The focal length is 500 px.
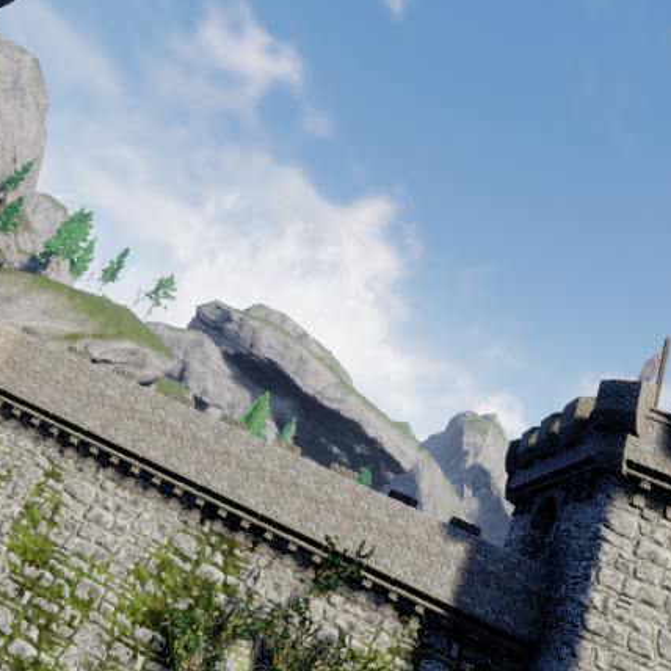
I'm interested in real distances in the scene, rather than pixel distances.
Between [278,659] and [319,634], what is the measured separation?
5.32 ft

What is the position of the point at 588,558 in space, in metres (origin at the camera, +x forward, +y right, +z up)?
(16.31, 8.08, -7.21)

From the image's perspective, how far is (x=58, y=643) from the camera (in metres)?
17.4

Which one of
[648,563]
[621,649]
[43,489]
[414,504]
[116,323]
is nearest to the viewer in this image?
[621,649]

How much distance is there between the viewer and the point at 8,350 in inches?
849

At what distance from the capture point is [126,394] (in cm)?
2080

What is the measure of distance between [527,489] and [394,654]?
9996mm

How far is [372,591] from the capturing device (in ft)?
59.9

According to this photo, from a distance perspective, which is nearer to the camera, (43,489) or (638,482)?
(638,482)

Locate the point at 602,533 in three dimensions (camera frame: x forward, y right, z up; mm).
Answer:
(16428, 8571, -6435)

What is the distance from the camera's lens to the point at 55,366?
21319mm

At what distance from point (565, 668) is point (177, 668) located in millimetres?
12561

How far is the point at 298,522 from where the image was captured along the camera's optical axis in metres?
18.7

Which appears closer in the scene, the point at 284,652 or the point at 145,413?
the point at 284,652

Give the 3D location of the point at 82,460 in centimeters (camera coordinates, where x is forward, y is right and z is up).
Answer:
(2015, -1050, -518)

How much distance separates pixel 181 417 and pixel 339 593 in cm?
917

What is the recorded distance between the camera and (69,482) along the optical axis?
19784mm

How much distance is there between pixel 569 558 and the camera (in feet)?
57.4

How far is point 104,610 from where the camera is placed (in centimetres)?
1791

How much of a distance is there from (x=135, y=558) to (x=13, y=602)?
4.67 meters

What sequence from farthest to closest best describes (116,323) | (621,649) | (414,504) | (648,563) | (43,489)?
(116,323) > (414,504) > (43,489) > (648,563) > (621,649)

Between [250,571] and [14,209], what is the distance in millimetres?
76123

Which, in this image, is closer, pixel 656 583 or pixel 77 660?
pixel 656 583
